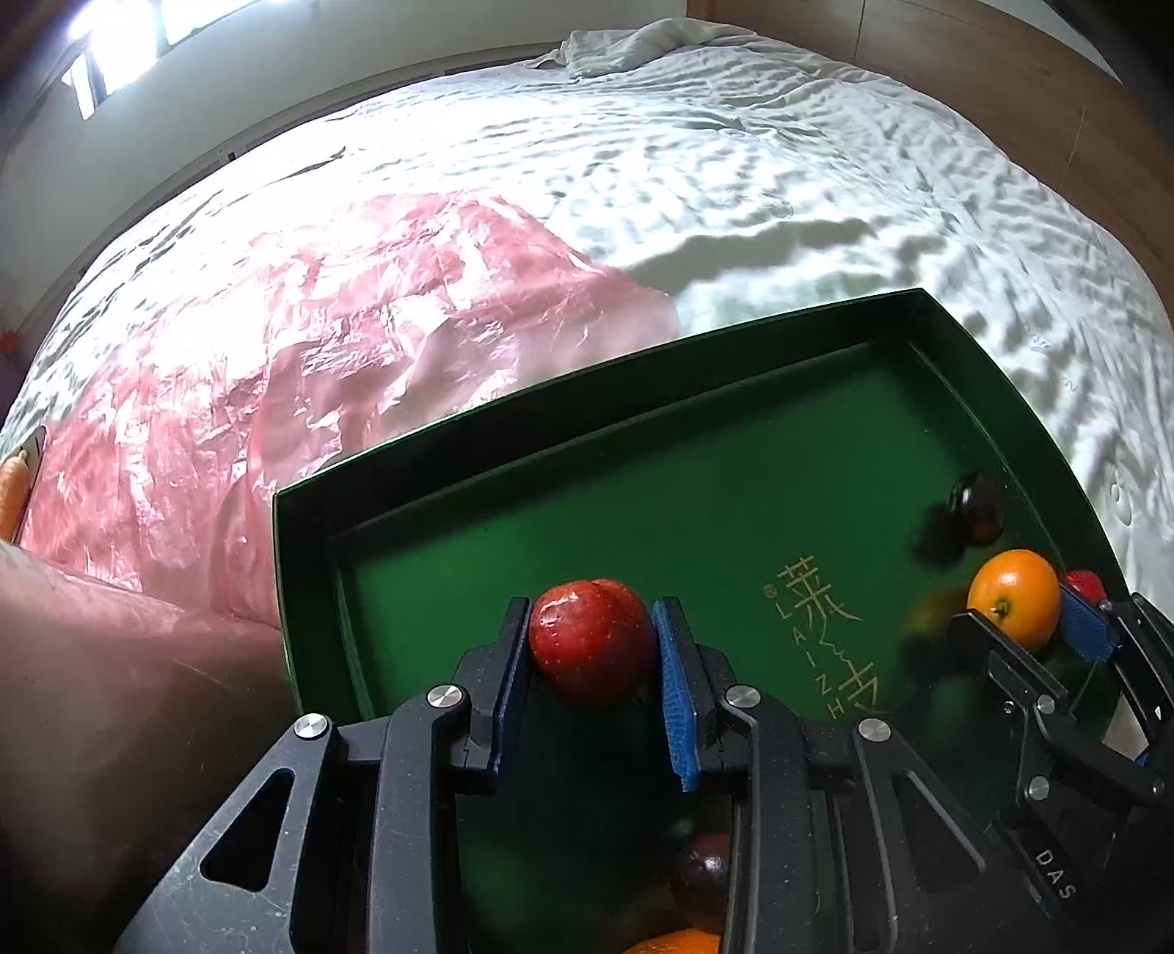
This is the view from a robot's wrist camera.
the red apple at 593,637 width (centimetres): 2.9
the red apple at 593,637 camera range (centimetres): 9.7
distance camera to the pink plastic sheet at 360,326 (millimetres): 176
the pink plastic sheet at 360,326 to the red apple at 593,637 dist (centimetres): 17.0
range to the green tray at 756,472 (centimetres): 15.4
